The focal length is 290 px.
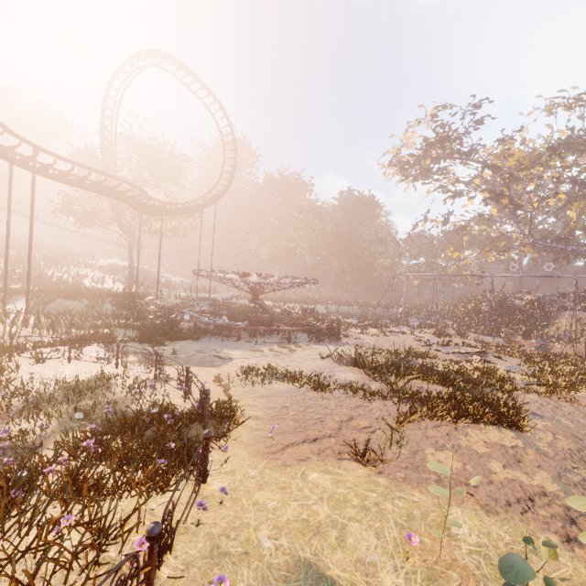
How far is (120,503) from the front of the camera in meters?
4.38

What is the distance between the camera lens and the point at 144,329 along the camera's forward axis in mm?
19312

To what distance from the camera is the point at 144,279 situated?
149ft

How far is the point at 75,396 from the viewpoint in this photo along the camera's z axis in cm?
866

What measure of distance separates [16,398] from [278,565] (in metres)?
9.18

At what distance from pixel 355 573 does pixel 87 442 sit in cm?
513

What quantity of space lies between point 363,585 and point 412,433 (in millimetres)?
4540

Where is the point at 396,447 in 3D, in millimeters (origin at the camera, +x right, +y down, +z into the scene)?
(2410, 3610, 6855)

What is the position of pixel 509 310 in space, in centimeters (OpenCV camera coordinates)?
(2330, 192, 3153)

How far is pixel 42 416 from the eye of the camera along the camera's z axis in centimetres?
761

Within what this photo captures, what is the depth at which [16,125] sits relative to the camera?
7512cm

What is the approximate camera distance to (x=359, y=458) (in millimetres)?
6297

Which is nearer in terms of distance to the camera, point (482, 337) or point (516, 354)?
point (516, 354)

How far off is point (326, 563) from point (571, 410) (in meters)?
11.2

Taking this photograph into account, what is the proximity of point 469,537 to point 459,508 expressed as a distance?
0.57 metres

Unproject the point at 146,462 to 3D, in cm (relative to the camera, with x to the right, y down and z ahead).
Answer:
(-267, 310, 536)

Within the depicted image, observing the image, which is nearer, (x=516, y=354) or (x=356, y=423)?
(x=356, y=423)

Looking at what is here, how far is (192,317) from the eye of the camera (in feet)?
84.1

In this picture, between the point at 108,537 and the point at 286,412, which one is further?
the point at 286,412

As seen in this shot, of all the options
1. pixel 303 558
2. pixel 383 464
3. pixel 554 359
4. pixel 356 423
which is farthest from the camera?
pixel 554 359

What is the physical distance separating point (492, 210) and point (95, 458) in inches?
1643

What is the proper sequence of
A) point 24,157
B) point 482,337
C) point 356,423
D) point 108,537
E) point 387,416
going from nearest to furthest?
1. point 108,537
2. point 356,423
3. point 387,416
4. point 24,157
5. point 482,337

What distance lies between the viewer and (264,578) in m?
3.55
